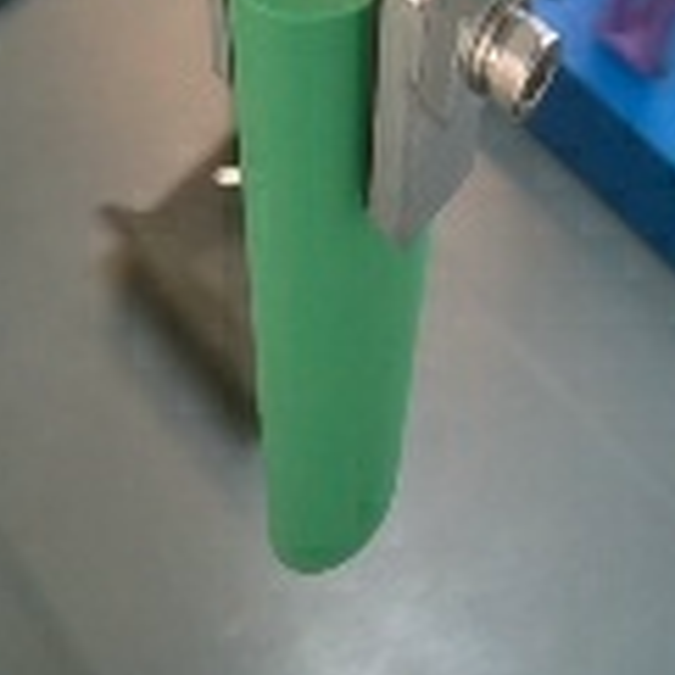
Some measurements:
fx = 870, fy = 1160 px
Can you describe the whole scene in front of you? A green rod with a rounded lower end hangs between metal gripper fingers above a smooth grey surface, casting a dark shadow to the left. A blue object with something purple on it sits in the upper right corner.
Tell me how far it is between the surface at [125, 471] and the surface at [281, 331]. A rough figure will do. ~29 centimetres
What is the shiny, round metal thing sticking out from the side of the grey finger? It looks like the head of a metal bolt or screw.
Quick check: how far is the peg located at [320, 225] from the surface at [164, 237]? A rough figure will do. ~34 centimetres
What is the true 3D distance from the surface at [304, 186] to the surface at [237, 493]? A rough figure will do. ~31 centimetres
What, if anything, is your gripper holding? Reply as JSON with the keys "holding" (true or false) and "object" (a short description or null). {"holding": true, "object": "green cylindrical peg"}
